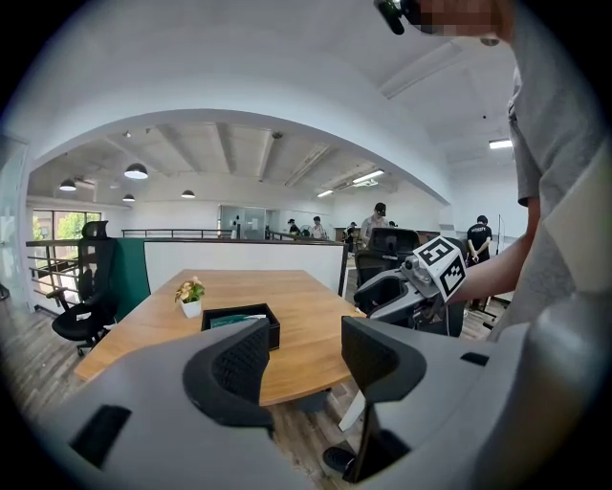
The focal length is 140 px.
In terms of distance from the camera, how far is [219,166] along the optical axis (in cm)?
453.5

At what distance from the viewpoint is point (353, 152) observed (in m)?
1.628

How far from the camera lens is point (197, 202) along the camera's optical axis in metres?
4.834

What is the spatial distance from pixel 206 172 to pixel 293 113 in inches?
214.96

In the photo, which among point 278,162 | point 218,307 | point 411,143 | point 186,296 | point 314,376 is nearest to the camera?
point 314,376

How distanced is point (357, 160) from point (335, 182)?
143.7cm

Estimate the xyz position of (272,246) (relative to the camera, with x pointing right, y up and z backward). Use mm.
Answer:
(-279, -7, -1197)

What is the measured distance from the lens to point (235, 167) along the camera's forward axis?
4844 millimetres

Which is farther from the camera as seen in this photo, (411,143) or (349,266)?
(411,143)

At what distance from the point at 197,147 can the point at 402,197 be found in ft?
21.607

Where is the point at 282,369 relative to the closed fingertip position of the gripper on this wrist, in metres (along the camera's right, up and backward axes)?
(-0.066, -0.267, -0.191)

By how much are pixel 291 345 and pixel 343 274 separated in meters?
1.224

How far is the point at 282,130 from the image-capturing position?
4.270 feet

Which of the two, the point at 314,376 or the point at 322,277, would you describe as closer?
the point at 314,376

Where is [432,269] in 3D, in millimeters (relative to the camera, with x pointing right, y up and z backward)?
(199, -37, -181)

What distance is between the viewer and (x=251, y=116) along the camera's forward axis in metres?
1.054

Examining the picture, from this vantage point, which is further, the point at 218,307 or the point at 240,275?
the point at 240,275

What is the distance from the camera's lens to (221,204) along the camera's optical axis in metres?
5.142

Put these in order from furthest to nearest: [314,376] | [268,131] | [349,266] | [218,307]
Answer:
[268,131], [349,266], [218,307], [314,376]

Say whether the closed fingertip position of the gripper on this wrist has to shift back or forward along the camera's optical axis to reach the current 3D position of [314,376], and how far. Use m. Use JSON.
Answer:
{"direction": "forward", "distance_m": 0.176}

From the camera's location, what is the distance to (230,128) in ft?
9.398

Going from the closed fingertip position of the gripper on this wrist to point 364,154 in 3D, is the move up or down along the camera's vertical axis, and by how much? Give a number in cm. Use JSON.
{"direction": "up", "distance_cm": 124.5}

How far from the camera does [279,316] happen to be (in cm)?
55.4

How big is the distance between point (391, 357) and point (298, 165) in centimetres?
541.6

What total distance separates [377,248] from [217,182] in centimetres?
619.5

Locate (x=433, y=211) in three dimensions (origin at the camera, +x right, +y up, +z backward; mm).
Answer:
(3502, 917, -3115)

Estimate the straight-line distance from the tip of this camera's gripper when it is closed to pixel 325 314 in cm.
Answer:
55.3
